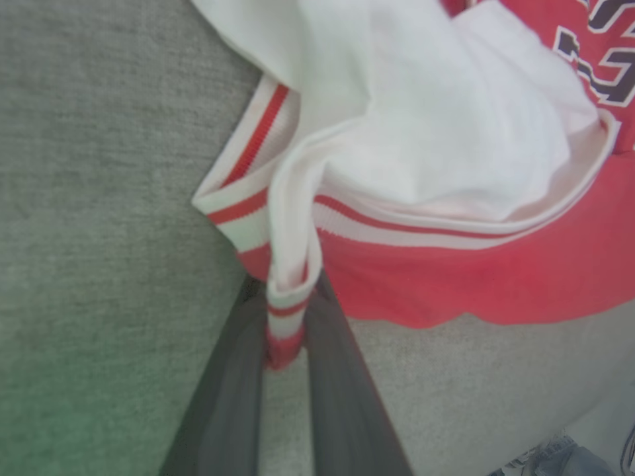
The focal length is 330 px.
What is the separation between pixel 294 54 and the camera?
0.07 metres

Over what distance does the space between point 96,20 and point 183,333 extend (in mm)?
79

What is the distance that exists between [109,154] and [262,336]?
0.180ft

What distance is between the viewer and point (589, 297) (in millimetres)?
180

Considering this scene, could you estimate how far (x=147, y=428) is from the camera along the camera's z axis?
86mm

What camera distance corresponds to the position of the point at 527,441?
0.20 metres

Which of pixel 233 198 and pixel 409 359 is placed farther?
pixel 409 359

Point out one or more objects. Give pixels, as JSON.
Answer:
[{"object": "garment", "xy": [475, 278]}]

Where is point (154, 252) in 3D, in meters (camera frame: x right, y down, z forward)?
(-0.041, 0.004, 0.080)

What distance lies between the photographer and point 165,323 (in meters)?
0.08

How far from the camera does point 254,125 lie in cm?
8.3

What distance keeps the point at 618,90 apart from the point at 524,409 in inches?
6.80

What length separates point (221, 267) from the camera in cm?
8.8

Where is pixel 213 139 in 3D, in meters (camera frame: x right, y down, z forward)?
(-0.027, -0.026, 0.082)

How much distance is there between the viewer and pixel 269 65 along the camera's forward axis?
0.08m

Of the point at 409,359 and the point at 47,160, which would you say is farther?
the point at 409,359

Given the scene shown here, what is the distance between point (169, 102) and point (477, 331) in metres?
0.15
